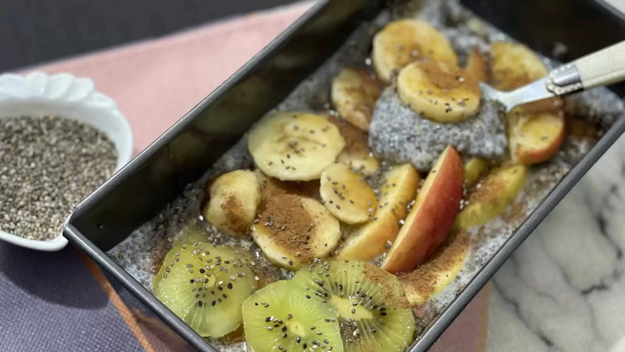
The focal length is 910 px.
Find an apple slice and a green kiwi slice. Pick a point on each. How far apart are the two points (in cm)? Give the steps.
Apple slice: pixel (429, 214), depth ≈ 35.6 cm
Green kiwi slice: pixel (362, 303), depth ≈ 33.3 cm
Offset in the image plane ≈ 4.2 cm
Depth offset = 35.6 - 33.3 = 2.3 cm
Straight-line distance = √(offset in the image plane² + depth offset²) = √(4.2² + 2.3²) = 4.8 cm
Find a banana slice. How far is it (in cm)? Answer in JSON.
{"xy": [295, 145], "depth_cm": 37.6}
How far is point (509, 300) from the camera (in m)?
0.375
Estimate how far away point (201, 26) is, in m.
0.442
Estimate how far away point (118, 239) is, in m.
0.345
